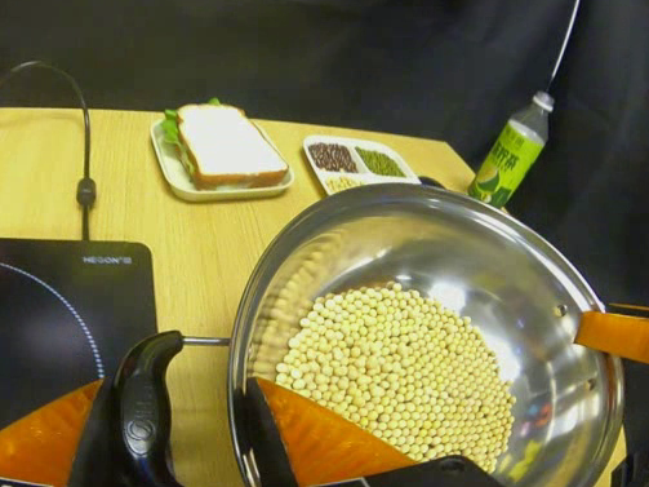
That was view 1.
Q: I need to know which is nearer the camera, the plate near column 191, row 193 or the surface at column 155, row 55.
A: The plate near column 191, row 193, it seems.
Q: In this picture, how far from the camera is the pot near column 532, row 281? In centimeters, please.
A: That's 27 cm.
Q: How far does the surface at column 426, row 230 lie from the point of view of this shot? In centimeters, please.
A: 27 cm.
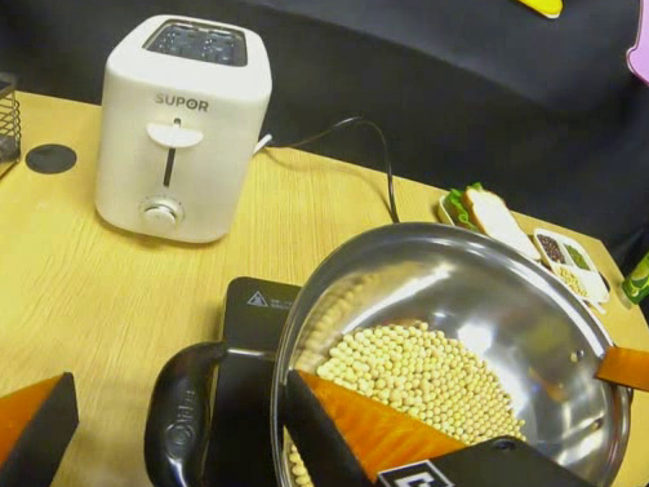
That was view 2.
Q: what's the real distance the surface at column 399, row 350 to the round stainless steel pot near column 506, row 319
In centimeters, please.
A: It comes to 10 cm.
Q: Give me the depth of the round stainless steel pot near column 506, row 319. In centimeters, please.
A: 29 cm from the camera.
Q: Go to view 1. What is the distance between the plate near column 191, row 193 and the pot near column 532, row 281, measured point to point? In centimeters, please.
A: Roughly 31 cm in a straight line.
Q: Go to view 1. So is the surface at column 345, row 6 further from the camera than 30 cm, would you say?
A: yes
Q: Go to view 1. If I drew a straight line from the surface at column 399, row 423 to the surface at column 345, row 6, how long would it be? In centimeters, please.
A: I get 61 cm.
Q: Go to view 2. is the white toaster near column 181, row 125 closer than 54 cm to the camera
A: yes
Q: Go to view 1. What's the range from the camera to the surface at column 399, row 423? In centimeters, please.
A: It's roughly 21 cm from the lens.
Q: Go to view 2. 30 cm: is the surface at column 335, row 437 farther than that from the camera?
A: no
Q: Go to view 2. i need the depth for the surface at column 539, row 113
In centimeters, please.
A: Close to 63 cm.
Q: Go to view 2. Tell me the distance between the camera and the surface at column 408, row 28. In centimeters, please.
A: I'd estimate 51 cm.
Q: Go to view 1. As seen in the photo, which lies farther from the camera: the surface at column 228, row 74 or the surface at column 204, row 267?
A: The surface at column 228, row 74 is the more distant one.
